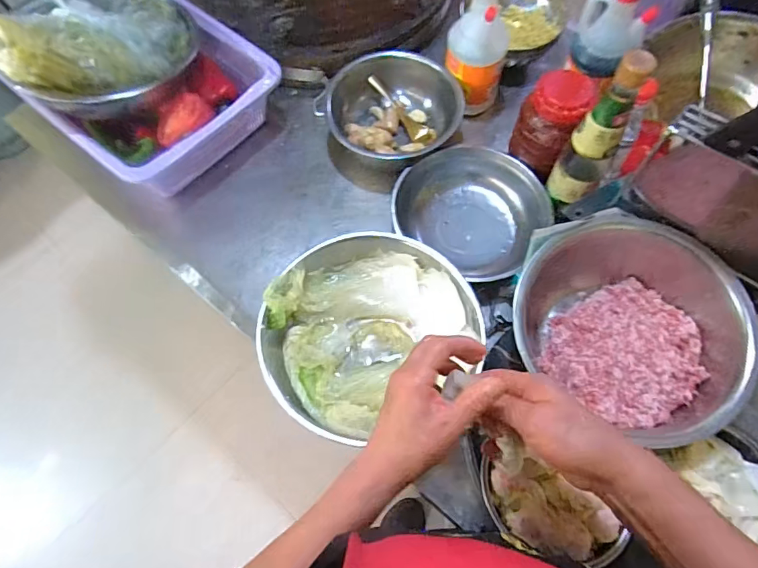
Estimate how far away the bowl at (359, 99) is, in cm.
72.2
